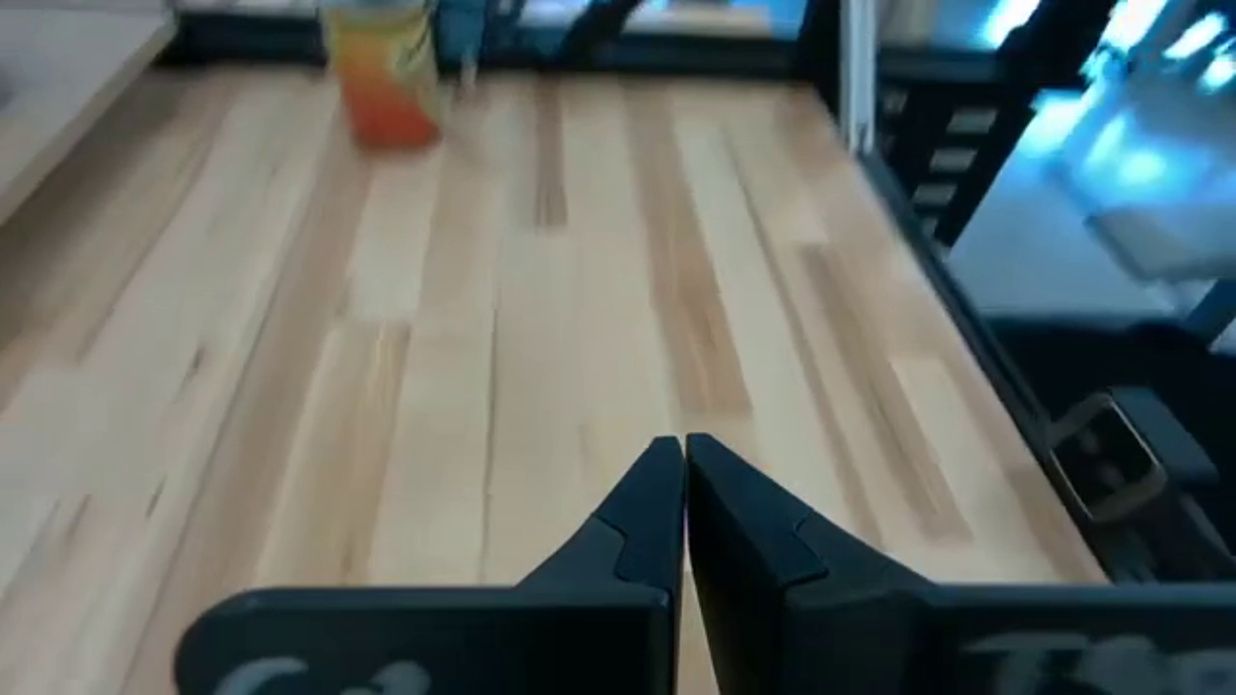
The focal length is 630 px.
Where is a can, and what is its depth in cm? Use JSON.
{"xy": [379, 31], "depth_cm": 38.3}
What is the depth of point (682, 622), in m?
0.250
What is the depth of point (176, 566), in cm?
24.7
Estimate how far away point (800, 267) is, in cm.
40.3
